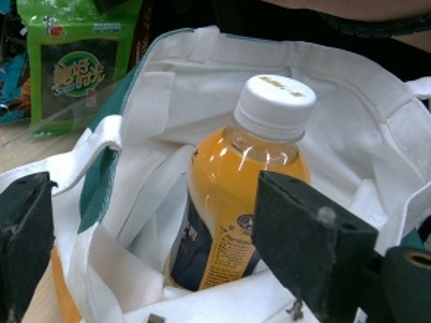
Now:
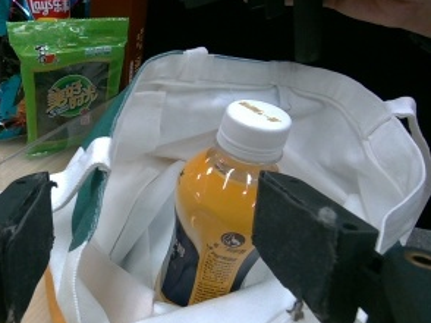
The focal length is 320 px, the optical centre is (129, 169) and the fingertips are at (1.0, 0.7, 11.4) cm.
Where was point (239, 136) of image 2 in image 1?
[259, 111]
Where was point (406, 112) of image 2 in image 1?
[428, 93]
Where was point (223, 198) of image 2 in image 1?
[240, 179]
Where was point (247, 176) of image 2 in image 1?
[266, 156]
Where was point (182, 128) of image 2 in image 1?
[191, 111]
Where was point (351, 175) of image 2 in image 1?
[365, 160]
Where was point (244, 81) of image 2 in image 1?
[255, 62]
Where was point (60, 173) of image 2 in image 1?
[68, 154]
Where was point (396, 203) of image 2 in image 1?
[418, 187]
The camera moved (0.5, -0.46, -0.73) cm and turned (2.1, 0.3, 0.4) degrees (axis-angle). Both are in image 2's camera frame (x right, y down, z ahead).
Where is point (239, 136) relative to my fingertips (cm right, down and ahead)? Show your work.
In image 1: (259, 111)
Lens distortion: small
With the camera's turn undone = (259, 111) rotated by (-2.1, -0.3, -0.4) degrees = (256, 122)
Disparity in x = 256 - 239 = 17 px
Pixels from centre = 256 - 129 = 127 px
Depth = (focal length * move right - pixels from centre * move ahead) / disparity = (320 * 0.5 - 127 * (-0.73)) / 17 = (160 - (-92.71)) / 17 = 252.71 / 17 = 14.9 cm
Right of the camera = (x - centre x) * depth / focal length = (239 - 129) * 14.9 / 320 = 5.1 cm
Down from the camera = (y - centre y) * depth / focal length = (136 - 169) * 14.9 / 320 = -1.5 cm
From the fingertips = (right, down, depth) - fingertips = (5.1, -1.5, 14.9) - (1.0, 0.7, 11.4) = (4.1, -2.2, 3.5) cm
Between the fingers? no
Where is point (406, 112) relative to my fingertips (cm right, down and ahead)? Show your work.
In image 1: (428, 93)
Lens distortion: small
With the camera's turn undone = (428, 93) rotated by (-2.1, -0.3, -0.4) degrees = (422, 104)
Disparity in x = 422 - 406 = 16 px
Pixels from centre = 422 - 129 = 293 px
Depth = (focal length * move right - pixels from centre * move ahead) / disparity = (320 * 0.5 - 293 * (-0.73)) / 16 = (160 - (-213.89)) / 16 = 373.89 / 16 = 23.4 cm
Right of the camera ~ 20.6 cm
Down from the camera ~ -4.2 cm
From the fingertips = (right, down, depth) - fingertips = (20.6, -4.2, 23.4) - (1.0, 0.7, 11.4) = (19.6, -4.9, 12.0) cm
Between the fingers? no
